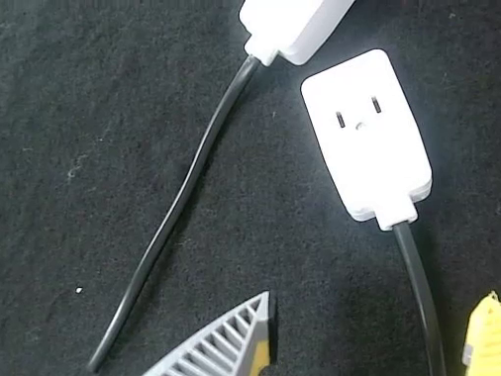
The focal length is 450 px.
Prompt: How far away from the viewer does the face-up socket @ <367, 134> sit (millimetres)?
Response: Around 143 mm

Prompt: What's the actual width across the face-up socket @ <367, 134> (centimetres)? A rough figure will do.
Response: Around 3 cm

